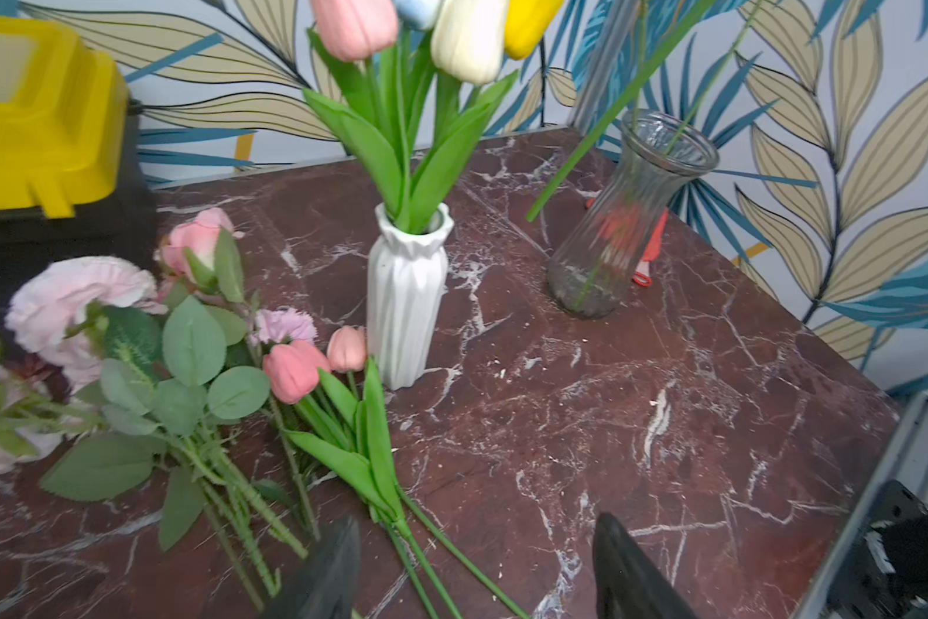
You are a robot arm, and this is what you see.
| the white vase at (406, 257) left-right relation to gripper | left |
| end effector to the yellow tulip at (534, 2) axial (inches) | 7.6 |
| Wrist image vertical direction from the gripper axis for the bloom at (468, 38) | up |
| L/R offset from the fingertips to the thin green stem at (417, 511) (inches; use signs: + is right) | -1.8 |
| Gripper-view vertical move to the yellow tulip at (534, 2) | up |
| the thin green stem at (417, 511) distance along gripper axis (inches) | 6.2 |
| the bloom at (468, 38) forward separation from the jaw tips along the gripper's axis (inches) | 6.3 |
